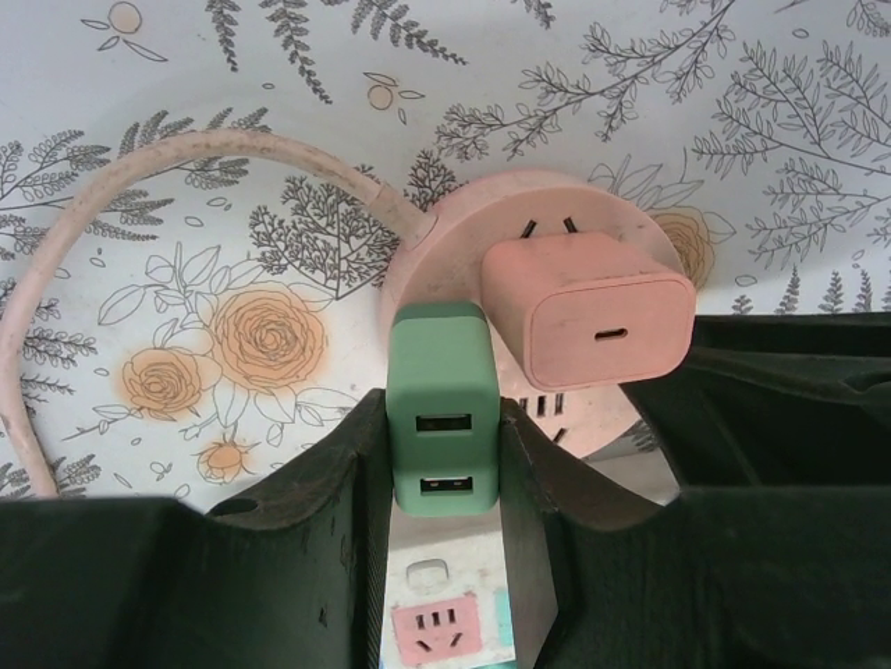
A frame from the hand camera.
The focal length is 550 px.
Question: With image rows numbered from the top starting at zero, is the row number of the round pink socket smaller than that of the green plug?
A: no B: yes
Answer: B

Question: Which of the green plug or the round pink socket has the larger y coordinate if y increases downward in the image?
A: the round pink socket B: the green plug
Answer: B

